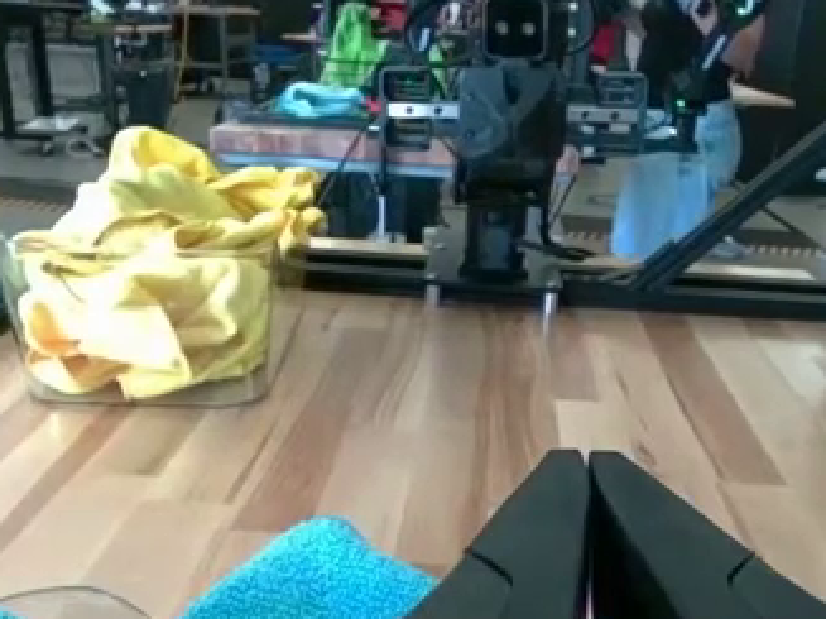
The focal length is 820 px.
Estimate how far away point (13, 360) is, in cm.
56.6
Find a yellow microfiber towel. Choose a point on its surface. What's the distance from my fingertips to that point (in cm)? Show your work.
Where the fingertips would meet: at (594, 494), depth ≈ 11.0 cm
Yellow microfiber towel: at (145, 304), depth ≈ 48.8 cm
Forward = object depth - fingertip depth = 48.8 - 11.0 = 37.8 cm
Right of the fingertips ≈ -23.4 cm
Down from the fingertips ≈ -4.7 cm
Total distance = sqrt(forward^2 + right^2 + down^2) = sqrt(37.8^2 + (-23.4)^2 + (-4.7)^2) = 44.7 cm
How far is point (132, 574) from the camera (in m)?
0.368
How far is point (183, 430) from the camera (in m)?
0.493
